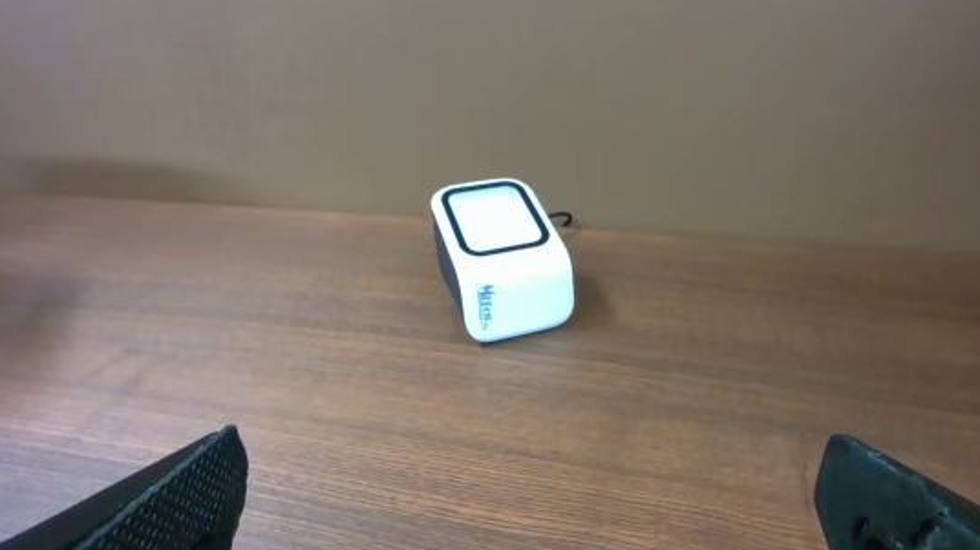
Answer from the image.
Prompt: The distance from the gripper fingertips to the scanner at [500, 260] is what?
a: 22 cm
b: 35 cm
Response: b

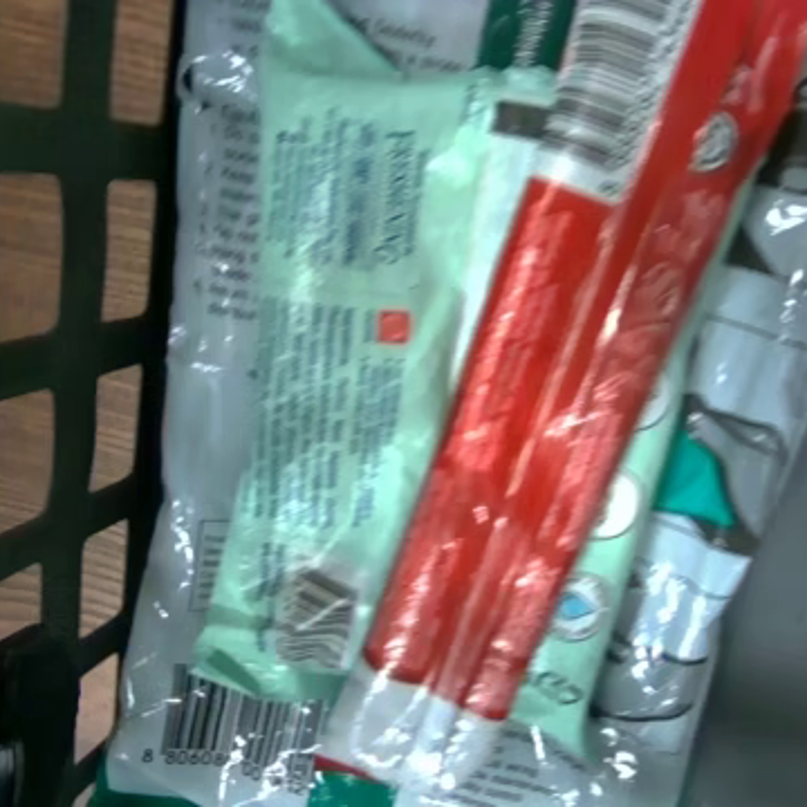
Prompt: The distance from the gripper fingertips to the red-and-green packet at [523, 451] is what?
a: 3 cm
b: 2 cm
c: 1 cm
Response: a

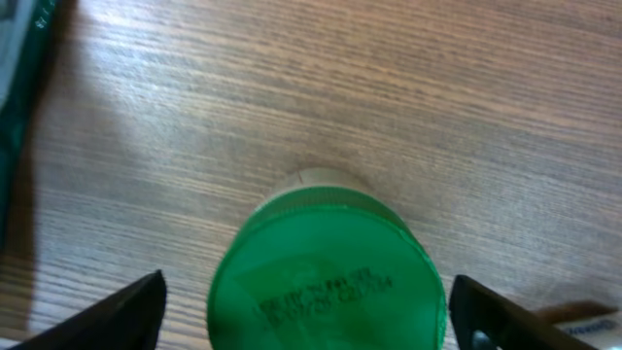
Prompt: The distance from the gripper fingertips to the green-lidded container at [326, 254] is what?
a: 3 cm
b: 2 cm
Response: b

